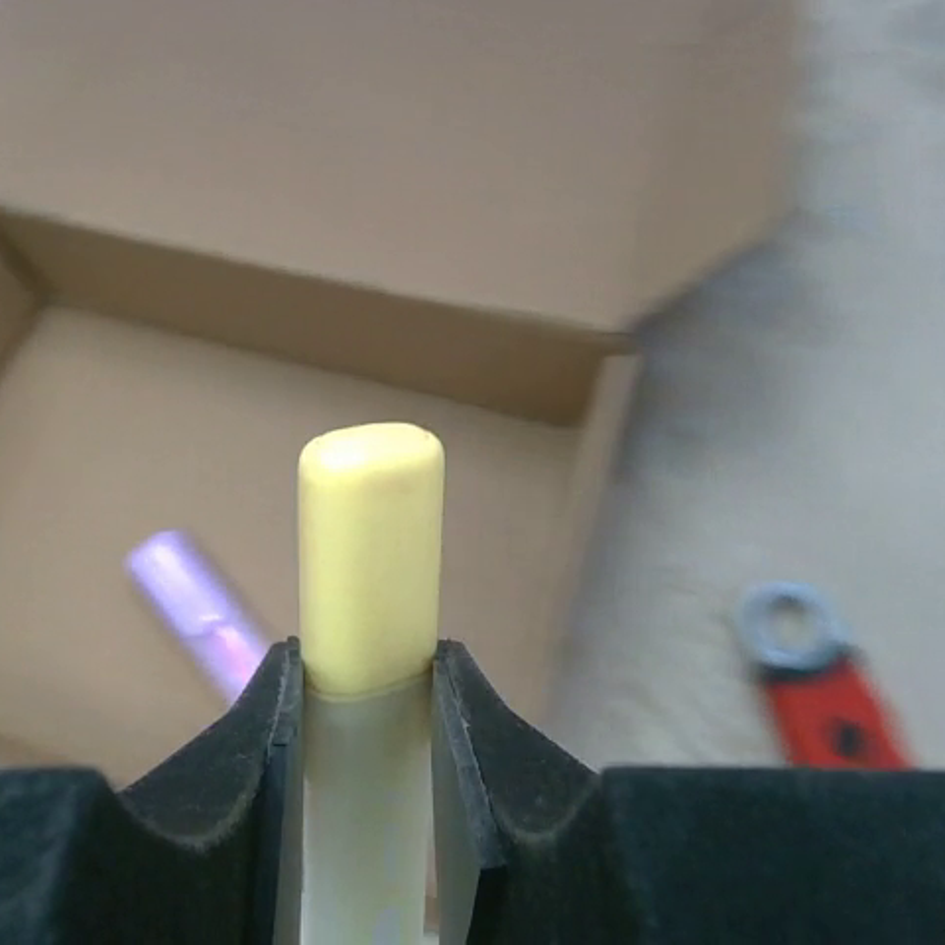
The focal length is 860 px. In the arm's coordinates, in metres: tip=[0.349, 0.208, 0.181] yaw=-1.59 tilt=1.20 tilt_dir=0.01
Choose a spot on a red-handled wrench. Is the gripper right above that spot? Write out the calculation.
Red-handled wrench: pixel (835, 727)
Where the gripper would land: (373, 635)
Offset right in the image ≈ 0.140 m
Offset up in the image ≈ -0.001 m
Image right, in the arm's axes = (cos(yaw), sin(yaw)) = (cos(-1.59), sin(-1.59)) = (-0.019, -1.000)
Image up, in the arm's axes = (-sin(yaw), cos(yaw)) = (1.000, -0.019)
Move = offset right * image right + offset up * image up = 0.140 * (-0.019, -1.000) + (-0.001) * (1.000, -0.019) = (-0.004, -0.140) m
New position = tip + move = (0.349, 0.208) + (-0.004, -0.140) = (0.345, 0.068) m
Distance to move = sqrt((-0.004)^2 + (-0.140)^2) = 0.140 m
Lined up (within 0.02 m)? 0.140 >= 0.02, so no
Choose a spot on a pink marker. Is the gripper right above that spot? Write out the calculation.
Pink marker: pixel (174, 575)
Where the gripper would land: (373, 635)
Offset right in the image ≈ -0.083 m
Offset up in the image ≈ 0.054 m
Image right, in the arm's axes = (cos(yaw), sin(yaw)) = (cos(-1.59), sin(-1.59)) = (-0.019, -1.000)
Image up, in the arm's axes = (-sin(yaw), cos(yaw)) = (1.000, -0.019)
Move = offset right * image right + offset up * image up = -0.083 * (-0.019, -1.000) + 0.054 * (1.000, -0.019) = (0.056, 0.082) m
New position = tip + move = (0.349, 0.208) + (0.056, 0.082) = (0.405, 0.290) m
Distance to move = sqrt(0.056^2 + 0.082^2) = 0.099 m
Lined up (within 0.02 m)? 0.099 >= 0.02, so no
